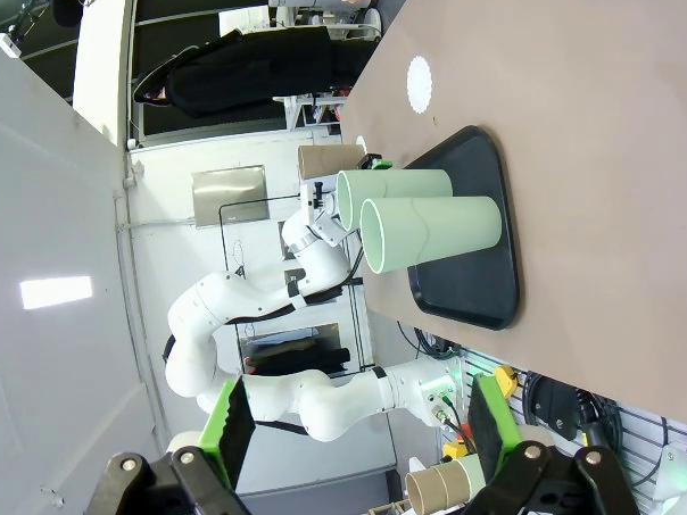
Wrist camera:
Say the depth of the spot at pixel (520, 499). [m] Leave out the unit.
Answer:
0.08
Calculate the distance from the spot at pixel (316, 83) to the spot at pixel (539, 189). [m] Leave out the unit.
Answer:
2.19
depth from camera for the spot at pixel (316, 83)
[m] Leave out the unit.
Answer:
2.34
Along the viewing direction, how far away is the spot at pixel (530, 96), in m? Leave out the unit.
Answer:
0.38
